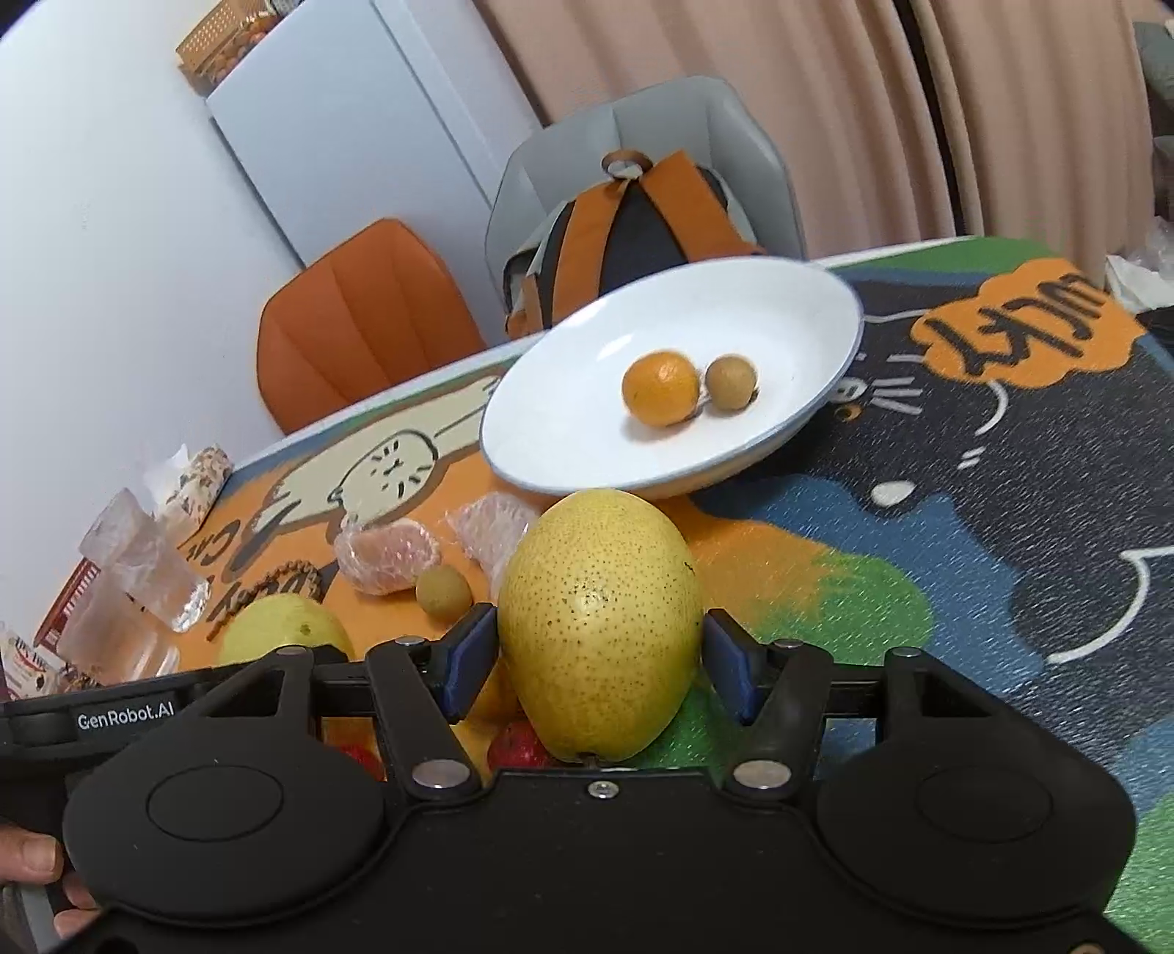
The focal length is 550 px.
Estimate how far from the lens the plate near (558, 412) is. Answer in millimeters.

314 millimeters

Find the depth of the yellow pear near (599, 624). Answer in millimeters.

118 millimeters

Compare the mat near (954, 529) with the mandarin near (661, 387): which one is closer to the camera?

the mat

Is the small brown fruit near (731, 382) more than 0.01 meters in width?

yes

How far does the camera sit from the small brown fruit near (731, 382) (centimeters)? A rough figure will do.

25 centimeters

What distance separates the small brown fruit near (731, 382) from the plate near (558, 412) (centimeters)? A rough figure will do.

11 centimeters

